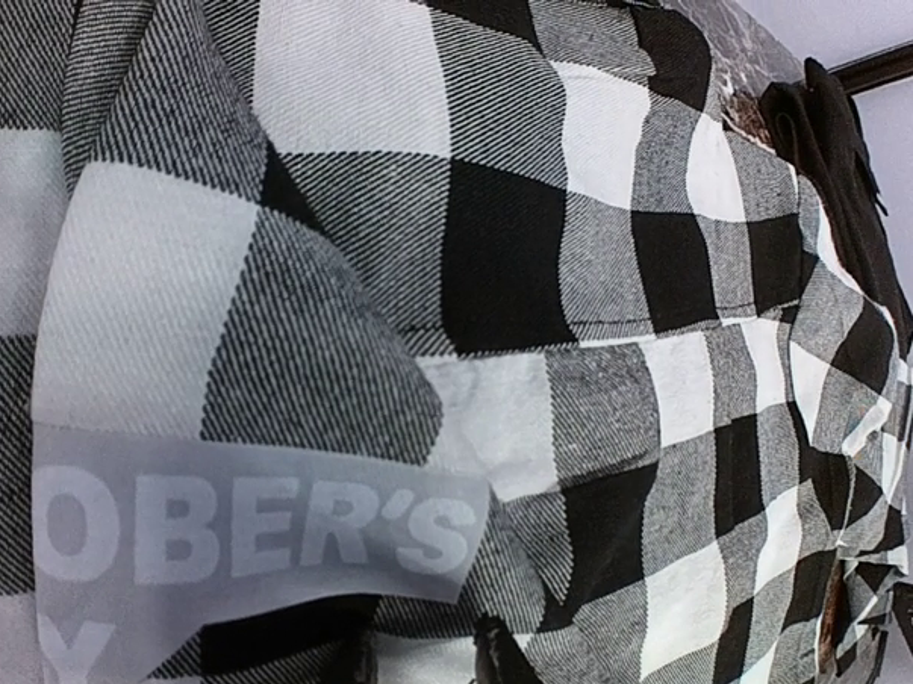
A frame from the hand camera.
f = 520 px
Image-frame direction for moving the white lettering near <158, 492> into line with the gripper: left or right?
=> right
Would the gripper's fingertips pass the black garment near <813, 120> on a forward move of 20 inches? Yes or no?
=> yes
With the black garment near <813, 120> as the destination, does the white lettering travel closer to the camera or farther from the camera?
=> farther
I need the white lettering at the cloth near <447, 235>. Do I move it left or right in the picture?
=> right
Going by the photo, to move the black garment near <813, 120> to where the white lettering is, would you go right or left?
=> left
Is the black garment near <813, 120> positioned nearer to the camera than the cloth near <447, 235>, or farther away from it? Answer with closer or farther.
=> farther
